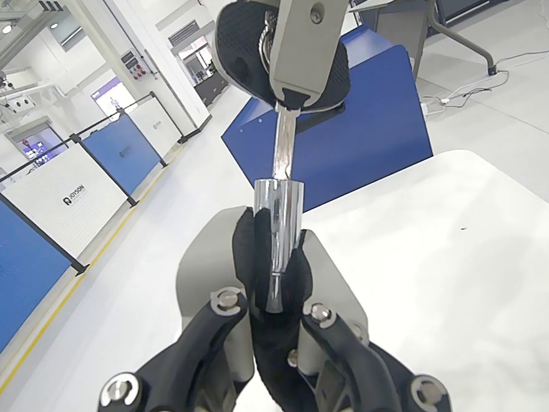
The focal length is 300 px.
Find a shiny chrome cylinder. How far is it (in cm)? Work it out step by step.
Position in the image: (282, 197)
Endpoints: (271, 312), (279, 179)
Span in pixels = sqrt((279 - 271)^2 + (312 - 179)^2) = 133 px
True span: about 5.1 cm
Depth = focal length * true span / span in pixels = 300 * 5.1 / 133 = 11.5 cm
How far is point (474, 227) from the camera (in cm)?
41.2
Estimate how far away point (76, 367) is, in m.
1.80
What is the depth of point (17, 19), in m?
4.31
